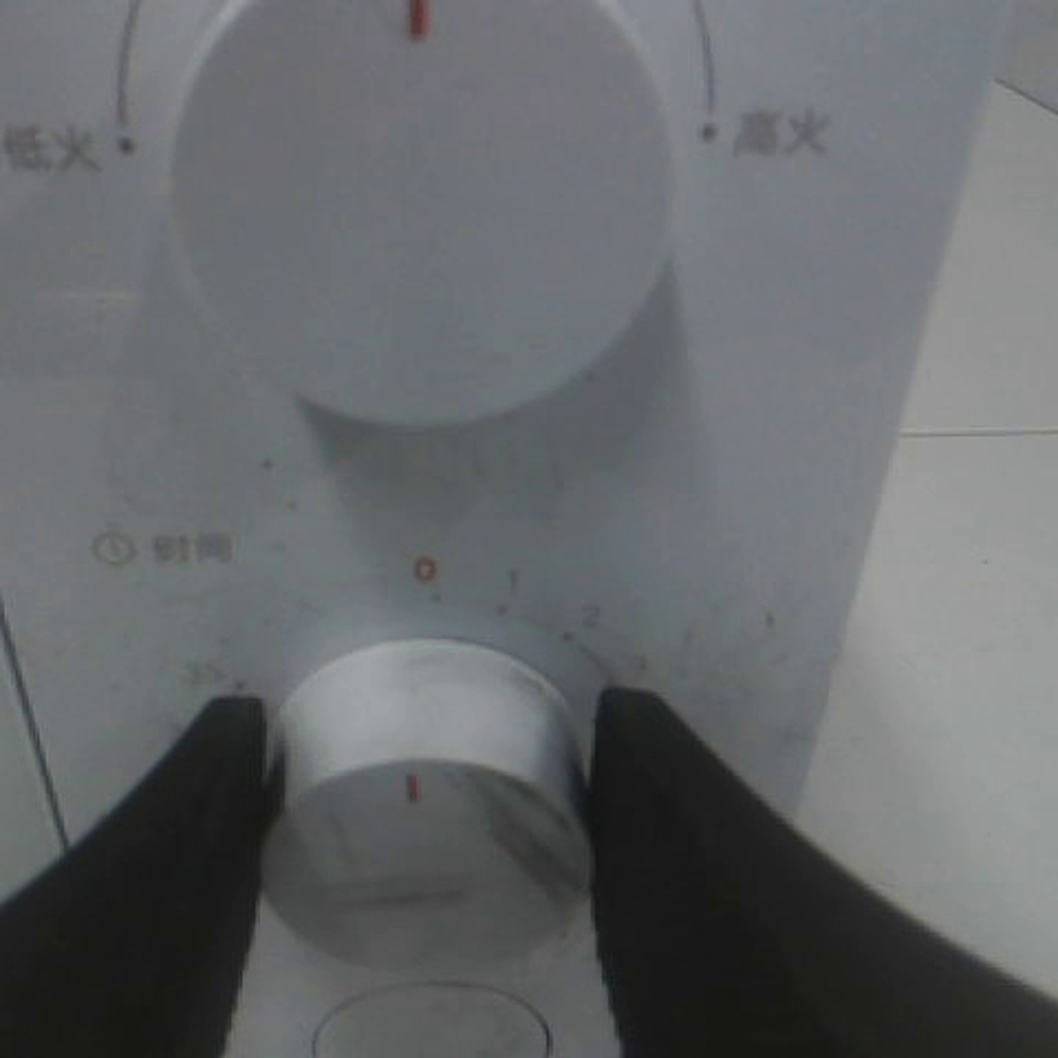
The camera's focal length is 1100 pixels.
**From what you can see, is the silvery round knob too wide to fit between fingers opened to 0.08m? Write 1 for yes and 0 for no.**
0

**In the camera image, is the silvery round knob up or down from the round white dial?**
Down

